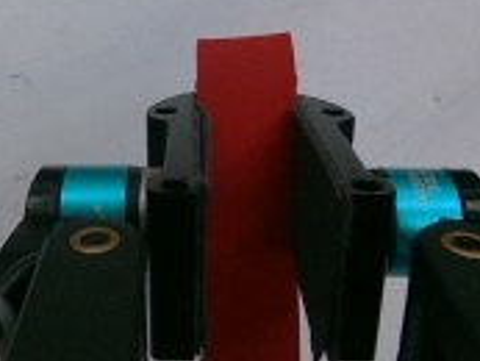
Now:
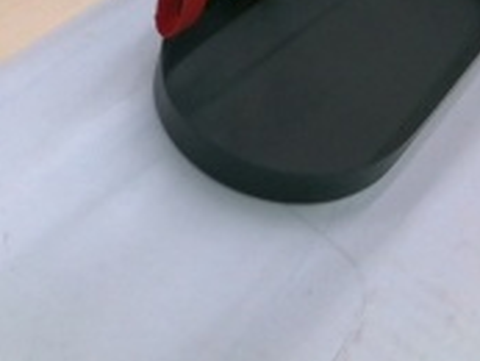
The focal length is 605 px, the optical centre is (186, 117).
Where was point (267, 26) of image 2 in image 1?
out of view
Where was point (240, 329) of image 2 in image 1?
out of view
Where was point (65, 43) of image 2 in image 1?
out of view
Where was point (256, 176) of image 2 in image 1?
out of view
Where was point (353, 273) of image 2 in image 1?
out of view
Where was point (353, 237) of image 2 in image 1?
out of view
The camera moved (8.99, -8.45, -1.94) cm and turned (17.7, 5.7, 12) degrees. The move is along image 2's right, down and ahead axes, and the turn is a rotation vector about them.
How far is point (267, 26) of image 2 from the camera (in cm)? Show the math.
Same point in image 1: out of view, so can't triangulate
Depth: about 39.1 cm
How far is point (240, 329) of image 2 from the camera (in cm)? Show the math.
Same point in image 1: out of view, so can't triangulate
Depth: about 26.9 cm
